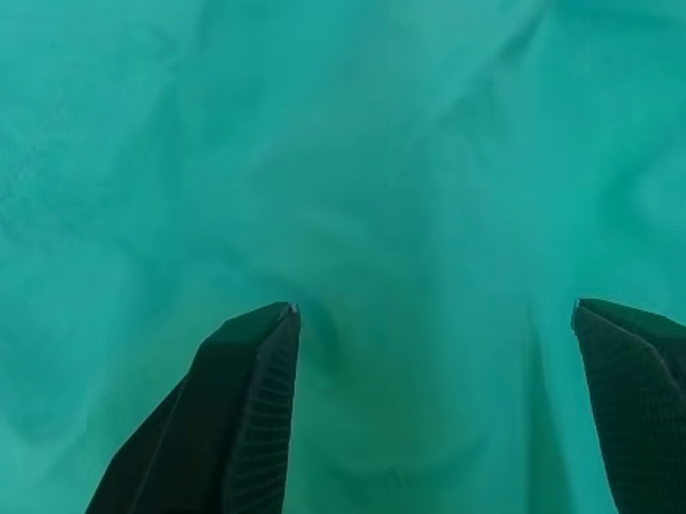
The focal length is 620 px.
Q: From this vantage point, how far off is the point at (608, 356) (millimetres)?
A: 90
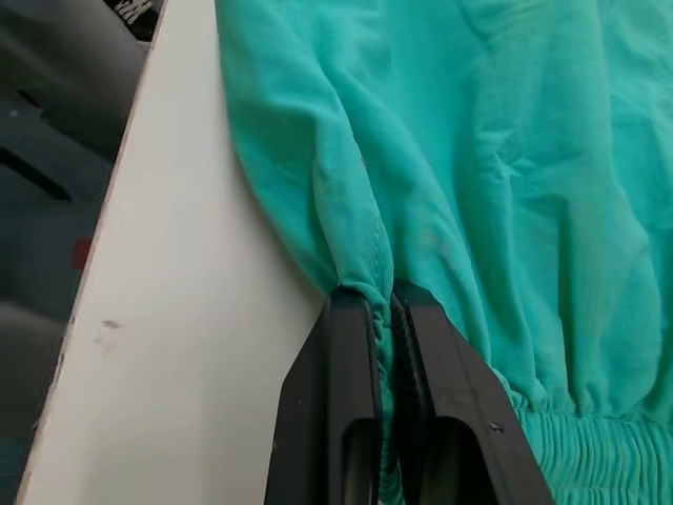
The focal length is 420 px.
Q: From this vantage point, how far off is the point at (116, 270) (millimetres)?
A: 108
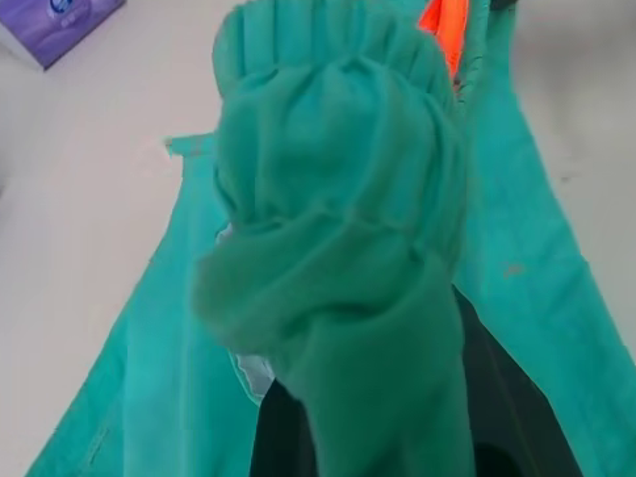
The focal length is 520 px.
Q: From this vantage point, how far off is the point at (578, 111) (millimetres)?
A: 268
